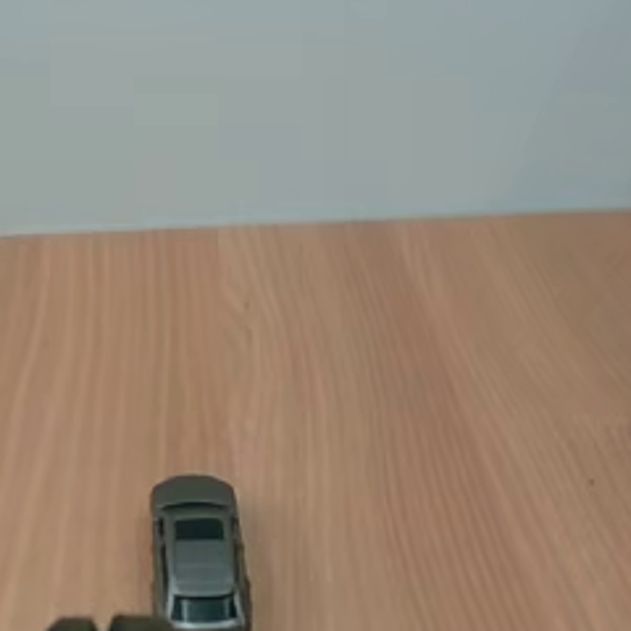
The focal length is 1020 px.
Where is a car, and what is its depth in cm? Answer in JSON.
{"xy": [203, 592], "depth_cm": 26.8}
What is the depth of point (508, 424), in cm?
35.6
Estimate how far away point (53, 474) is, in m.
0.340
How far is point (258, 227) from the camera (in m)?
0.482
